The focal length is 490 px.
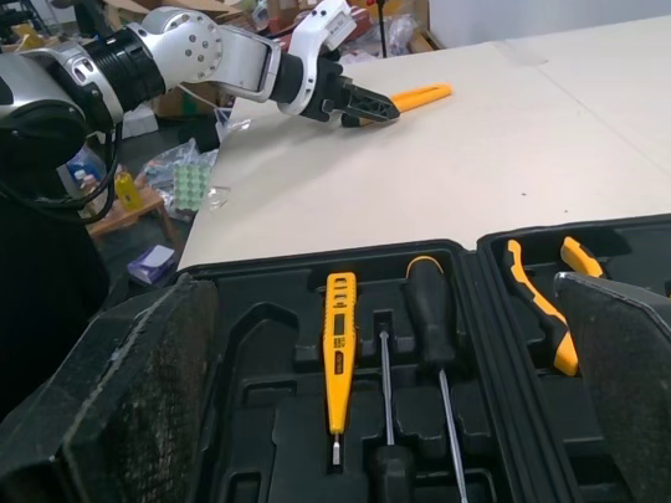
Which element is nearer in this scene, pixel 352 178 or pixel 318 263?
pixel 318 263

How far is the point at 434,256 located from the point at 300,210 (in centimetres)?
14.7

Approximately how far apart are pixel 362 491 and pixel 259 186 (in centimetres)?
31.1

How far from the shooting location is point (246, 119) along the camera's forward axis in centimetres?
59.5

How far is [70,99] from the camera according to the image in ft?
1.163

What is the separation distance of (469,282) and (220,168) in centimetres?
31.6

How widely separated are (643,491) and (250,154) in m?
0.482

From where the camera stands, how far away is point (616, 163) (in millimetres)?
389

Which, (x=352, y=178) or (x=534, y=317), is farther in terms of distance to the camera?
(x=352, y=178)

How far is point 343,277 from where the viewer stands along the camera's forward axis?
0.303 m

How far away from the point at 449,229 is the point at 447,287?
0.088 metres

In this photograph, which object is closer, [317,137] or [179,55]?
[179,55]

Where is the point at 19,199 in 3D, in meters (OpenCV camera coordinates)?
(-0.218, -0.036, 0.344)

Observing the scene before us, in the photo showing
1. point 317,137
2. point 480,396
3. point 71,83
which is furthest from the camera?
point 317,137

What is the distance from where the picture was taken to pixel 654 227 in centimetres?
28.1

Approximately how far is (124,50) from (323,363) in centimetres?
29.4

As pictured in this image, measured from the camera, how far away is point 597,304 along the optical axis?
0.082 metres

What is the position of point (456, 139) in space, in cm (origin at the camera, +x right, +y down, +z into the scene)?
(11.7, -10.8, 46.5)

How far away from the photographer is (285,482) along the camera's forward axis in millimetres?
204

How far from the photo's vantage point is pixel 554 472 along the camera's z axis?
182 millimetres

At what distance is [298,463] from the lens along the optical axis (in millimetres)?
210

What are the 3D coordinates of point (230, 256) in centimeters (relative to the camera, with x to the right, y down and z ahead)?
(-7.9, 0.4, 37.3)

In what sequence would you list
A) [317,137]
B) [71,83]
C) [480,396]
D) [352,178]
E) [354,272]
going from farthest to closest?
1. [317,137]
2. [352,178]
3. [71,83]
4. [354,272]
5. [480,396]
